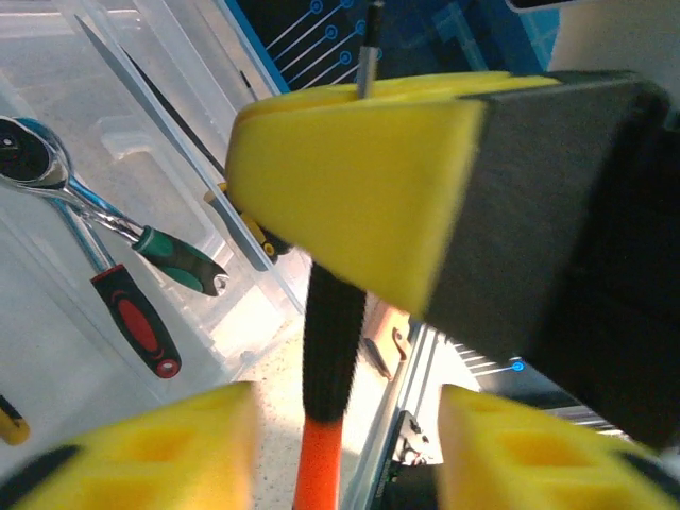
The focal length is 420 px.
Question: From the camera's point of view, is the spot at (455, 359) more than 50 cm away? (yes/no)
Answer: Yes.

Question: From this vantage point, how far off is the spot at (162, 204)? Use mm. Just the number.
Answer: 357

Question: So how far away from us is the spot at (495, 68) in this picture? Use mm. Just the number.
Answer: 508

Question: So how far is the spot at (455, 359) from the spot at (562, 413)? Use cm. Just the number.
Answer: 19.3

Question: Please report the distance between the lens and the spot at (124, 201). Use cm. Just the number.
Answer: 33.0

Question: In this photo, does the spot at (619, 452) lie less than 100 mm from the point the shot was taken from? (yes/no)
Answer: Yes.

